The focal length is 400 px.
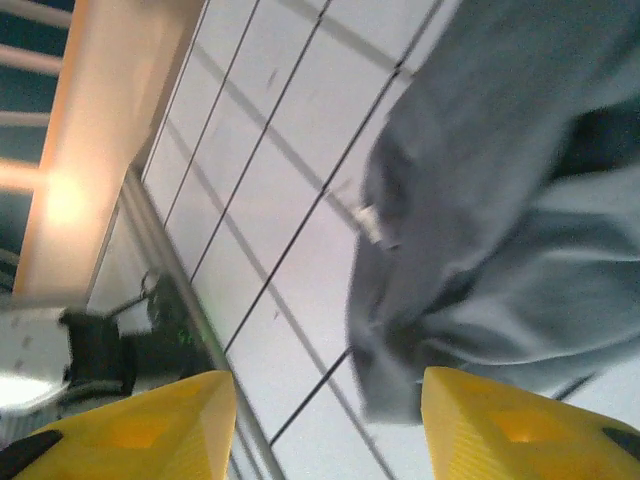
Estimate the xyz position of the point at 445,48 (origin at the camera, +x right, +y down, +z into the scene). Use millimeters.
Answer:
(64, -100, 200)

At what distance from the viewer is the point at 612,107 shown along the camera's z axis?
0.518ft

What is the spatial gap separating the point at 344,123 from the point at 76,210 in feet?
1.649

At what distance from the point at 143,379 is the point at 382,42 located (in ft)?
1.162

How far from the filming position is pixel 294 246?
327mm

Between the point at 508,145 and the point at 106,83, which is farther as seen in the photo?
the point at 106,83

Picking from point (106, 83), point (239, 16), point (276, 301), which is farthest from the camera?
point (106, 83)

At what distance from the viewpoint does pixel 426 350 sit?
202 millimetres

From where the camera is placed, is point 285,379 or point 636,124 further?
point 285,379

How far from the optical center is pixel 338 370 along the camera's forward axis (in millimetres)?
288

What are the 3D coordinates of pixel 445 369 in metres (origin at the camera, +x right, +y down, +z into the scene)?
(0.028, 0.028, 0.088)

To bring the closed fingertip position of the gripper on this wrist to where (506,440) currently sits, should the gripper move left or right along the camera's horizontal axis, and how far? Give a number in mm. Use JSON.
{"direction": "right", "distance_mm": 27}

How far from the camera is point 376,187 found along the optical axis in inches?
9.38

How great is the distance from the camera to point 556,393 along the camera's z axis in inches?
7.27

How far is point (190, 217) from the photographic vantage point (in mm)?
455

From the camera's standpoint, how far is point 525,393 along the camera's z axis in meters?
0.075

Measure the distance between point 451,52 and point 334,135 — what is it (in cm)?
11.9

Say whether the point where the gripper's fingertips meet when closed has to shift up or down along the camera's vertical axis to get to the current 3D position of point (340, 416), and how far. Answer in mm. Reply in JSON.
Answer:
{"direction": "down", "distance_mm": 90}

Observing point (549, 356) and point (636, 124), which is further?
point (549, 356)

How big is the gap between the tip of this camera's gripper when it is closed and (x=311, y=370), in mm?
225

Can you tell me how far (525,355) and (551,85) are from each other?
0.117m

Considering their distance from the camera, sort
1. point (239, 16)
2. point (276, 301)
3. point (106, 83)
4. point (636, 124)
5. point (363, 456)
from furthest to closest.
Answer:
point (106, 83)
point (239, 16)
point (276, 301)
point (363, 456)
point (636, 124)

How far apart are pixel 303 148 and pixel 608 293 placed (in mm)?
233

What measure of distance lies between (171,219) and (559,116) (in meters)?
0.437

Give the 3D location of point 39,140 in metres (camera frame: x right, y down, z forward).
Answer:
(-0.366, -0.136, 0.511)

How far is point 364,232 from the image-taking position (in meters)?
0.274

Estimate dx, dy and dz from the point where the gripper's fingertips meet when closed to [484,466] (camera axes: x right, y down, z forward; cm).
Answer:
(2.3, 0.0, -3.3)
